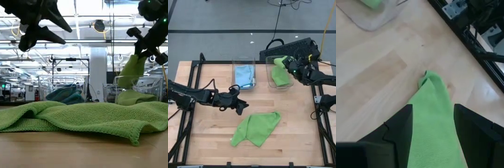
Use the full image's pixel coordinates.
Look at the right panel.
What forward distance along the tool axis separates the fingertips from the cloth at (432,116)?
7.7 inches
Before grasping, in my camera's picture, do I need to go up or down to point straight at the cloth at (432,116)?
down
